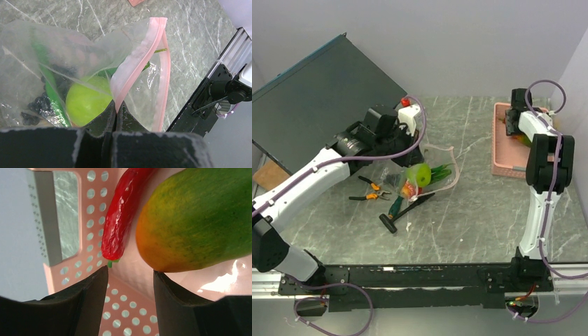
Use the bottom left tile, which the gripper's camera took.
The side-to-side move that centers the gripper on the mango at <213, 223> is 2.0 inches right.
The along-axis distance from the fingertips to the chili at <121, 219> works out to 1.6 inches.
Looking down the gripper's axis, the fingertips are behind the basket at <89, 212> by 1.8 inches.
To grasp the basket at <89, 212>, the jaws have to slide left.
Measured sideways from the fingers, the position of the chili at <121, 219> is 0.4 inches left.
